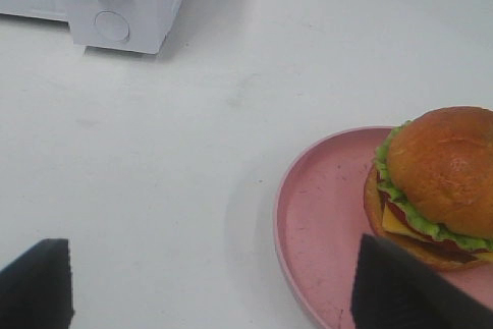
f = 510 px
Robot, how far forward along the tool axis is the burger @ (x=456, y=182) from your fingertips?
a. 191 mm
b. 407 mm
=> a.
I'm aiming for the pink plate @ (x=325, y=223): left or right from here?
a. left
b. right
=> b.
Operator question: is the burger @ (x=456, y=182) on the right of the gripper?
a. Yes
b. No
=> a.
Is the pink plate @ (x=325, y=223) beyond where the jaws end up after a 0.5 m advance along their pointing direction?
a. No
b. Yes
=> a.
